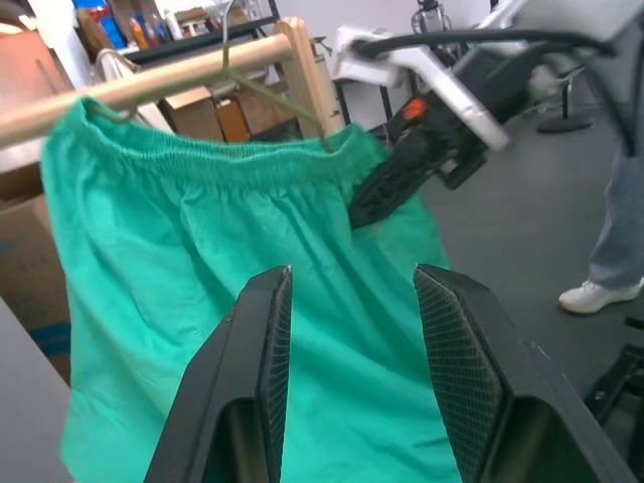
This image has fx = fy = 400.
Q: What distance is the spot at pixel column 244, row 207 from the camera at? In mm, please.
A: approximately 266 millimetres
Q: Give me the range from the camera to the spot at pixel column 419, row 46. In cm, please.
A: approximately 22.9 centimetres
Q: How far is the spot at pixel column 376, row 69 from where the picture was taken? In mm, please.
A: approximately 243 millimetres
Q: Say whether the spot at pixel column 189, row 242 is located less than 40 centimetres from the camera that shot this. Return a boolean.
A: true
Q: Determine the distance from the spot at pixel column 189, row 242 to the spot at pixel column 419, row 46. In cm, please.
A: approximately 18.8 centimetres
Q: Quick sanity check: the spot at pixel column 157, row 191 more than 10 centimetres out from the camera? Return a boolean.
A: true
